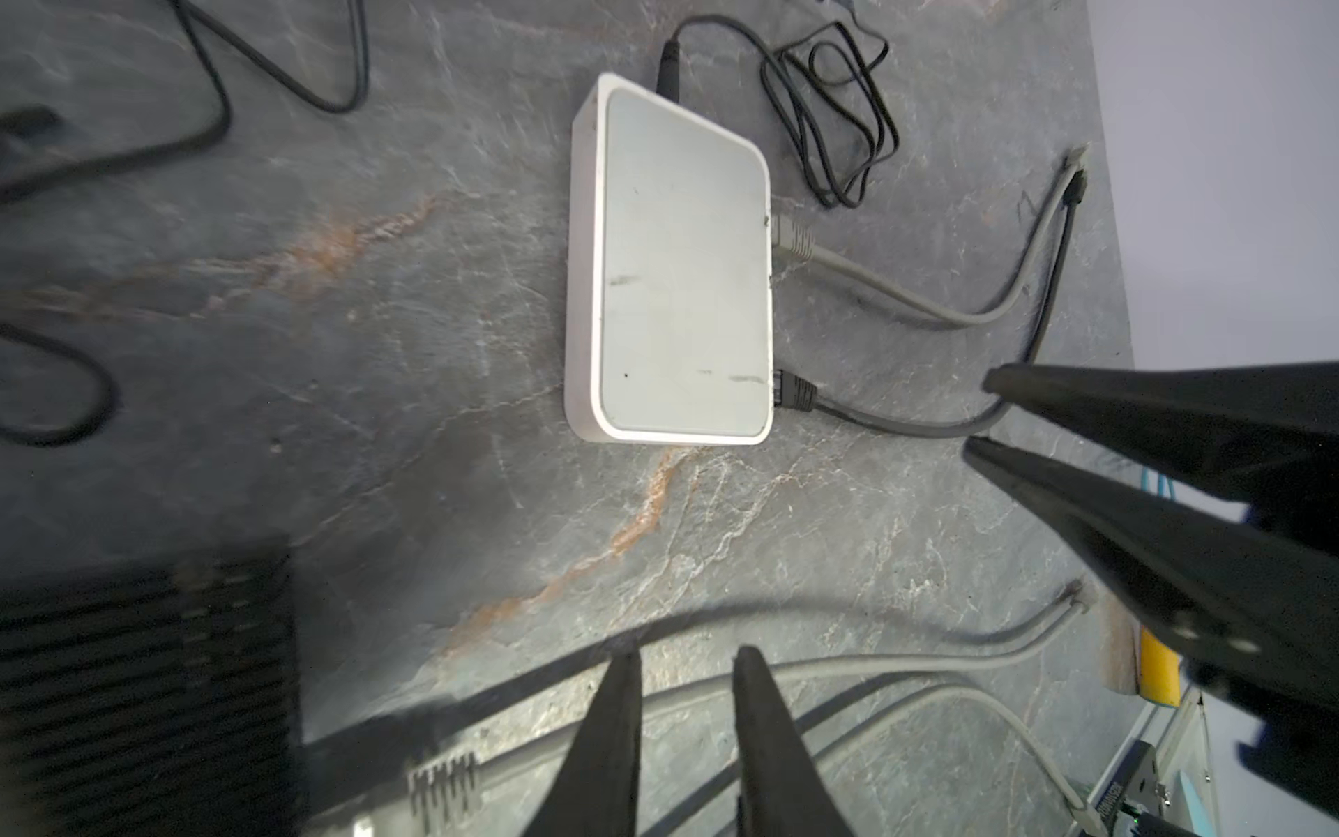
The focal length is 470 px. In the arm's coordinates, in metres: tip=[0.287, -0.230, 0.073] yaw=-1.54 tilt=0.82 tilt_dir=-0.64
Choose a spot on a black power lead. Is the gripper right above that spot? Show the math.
Black power lead: pixel (797, 393)
Going straight down, the gripper lands at: (562, 616)
Gap right in the image ≈ 0.089 m
Gap up in the image ≈ 0.070 m
Image right, in the arm's axes = (cos(yaw), sin(yaw)) = (cos(-1.54), sin(-1.54)) = (0.031, -1.000)
Image up, in the arm's axes = (-sin(yaw), cos(yaw)) = (1.000, 0.031)
Move = gap right · image right + gap up · image up = 0.089 · (0.031, -1.000) + 0.070 · (1.000, 0.031) = (0.073, -0.087) m
Target = tip + move = (0.287, -0.230) + (0.073, -0.087) = (0.360, -0.317) m
Length of the move = √(0.073² + (-0.087)²) = 0.114 m
Lined up (within 0.02 m)? 0.114 ≥ 0.02, so no
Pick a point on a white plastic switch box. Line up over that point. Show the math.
White plastic switch box: pixel (671, 193)
Going straight down, the gripper lands at: (562, 616)
Gap right in the image ≈ 0.023 m
Gap up in the image ≈ 0.123 m
Image right, in the arm's axes = (cos(yaw), sin(yaw)) = (cos(-1.54), sin(-1.54)) = (0.031, -1.000)
Image up, in the arm's axes = (-sin(yaw), cos(yaw)) = (1.000, 0.031)
Move = gap right · image right + gap up · image up = 0.023 · (0.031, -1.000) + 0.123 · (1.000, 0.031) = (0.124, -0.019) m
Target = tip + move = (0.287, -0.230) + (0.124, -0.019) = (0.411, -0.249) m
Length of the move = √(0.124² + (-0.019)²) = 0.125 m
Lined up already (within 0.02 m)? 0.125 ≥ 0.02, so no
